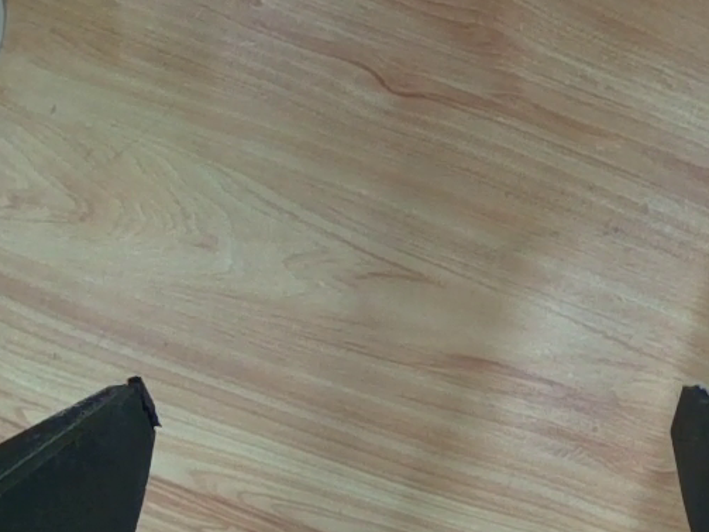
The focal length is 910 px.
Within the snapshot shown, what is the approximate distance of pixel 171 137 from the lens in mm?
341

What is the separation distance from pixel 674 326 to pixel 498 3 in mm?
131

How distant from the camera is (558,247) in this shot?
1.069 feet

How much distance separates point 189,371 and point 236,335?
0.025 meters

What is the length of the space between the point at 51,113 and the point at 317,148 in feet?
0.332

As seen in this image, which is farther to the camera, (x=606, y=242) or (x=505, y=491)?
(x=505, y=491)

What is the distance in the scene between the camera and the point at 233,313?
35.3 centimetres

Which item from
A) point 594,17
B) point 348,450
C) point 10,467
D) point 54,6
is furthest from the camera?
point 348,450

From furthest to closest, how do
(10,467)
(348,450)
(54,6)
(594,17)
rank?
(348,450)
(54,6)
(594,17)
(10,467)

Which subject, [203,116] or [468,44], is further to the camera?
[203,116]

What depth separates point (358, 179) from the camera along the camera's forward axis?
1.093 feet

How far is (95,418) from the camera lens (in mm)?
128

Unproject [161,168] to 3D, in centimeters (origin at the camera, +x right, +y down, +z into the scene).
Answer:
(-7.1, -3.6, 34.5)

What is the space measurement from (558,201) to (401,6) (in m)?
0.087

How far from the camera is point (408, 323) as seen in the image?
0.342 metres

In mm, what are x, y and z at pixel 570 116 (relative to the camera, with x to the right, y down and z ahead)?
(75, -52, 315)

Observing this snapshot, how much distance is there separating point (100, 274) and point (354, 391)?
0.108 metres

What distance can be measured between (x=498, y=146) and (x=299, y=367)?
114mm

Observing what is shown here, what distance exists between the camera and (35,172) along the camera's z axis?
13.91 inches

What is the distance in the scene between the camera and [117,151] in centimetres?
34.6

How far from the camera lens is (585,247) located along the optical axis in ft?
1.064

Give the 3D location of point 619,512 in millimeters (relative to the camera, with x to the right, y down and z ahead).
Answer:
(104, 96, 346)

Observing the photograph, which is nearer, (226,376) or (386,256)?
(386,256)
